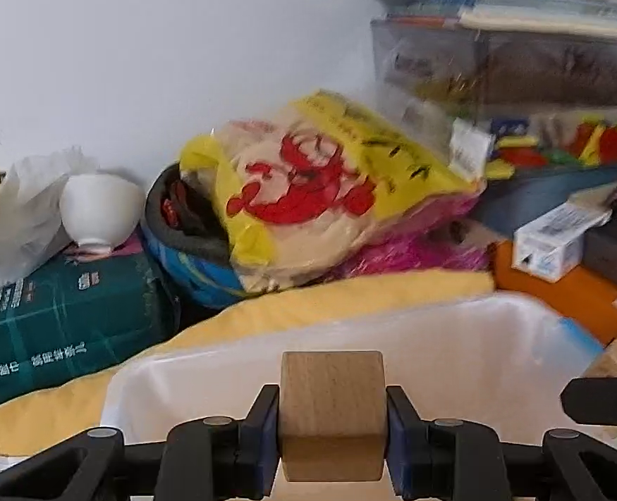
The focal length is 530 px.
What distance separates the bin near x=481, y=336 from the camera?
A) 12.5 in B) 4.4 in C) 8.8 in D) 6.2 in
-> A) 12.5 in
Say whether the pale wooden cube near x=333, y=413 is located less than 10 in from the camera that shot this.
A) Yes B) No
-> A) Yes
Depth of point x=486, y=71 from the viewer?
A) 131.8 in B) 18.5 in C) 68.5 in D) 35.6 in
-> B) 18.5 in
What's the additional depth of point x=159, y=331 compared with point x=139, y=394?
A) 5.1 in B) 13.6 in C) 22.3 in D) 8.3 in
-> D) 8.3 in
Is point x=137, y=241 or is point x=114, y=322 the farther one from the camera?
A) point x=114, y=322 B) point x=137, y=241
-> B) point x=137, y=241
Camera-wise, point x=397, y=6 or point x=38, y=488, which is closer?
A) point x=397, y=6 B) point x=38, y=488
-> B) point x=38, y=488
